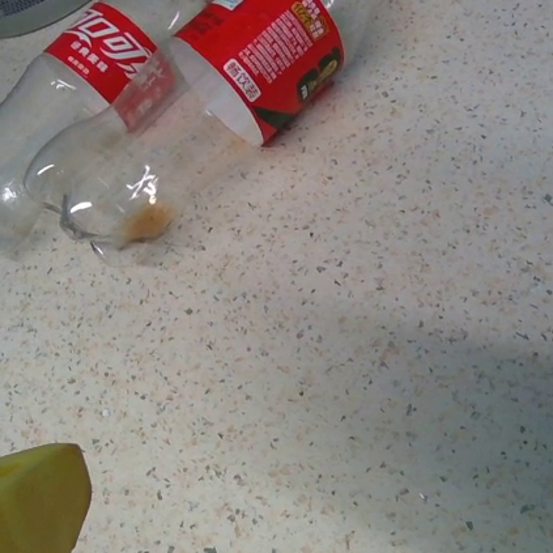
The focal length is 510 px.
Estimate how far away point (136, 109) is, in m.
0.246
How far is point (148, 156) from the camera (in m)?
0.256
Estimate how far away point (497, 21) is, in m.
0.292
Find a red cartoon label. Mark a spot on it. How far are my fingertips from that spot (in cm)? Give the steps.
Where the fingertips would meet: pixel (338, 469), depth ≈ 9.3 cm
Red cartoon label: pixel (269, 35), depth ≈ 24.6 cm
Forward = object depth - fingertip depth = 24.6 - 9.3 = 15.3 cm
Right of the fingertips ≈ -3.1 cm
Down from the fingertips ≈ -15.2 cm
Total distance = √(forward² + right² + down²) = √(15.3² + (-3.1)² + (-15.2)²) = 21.8 cm
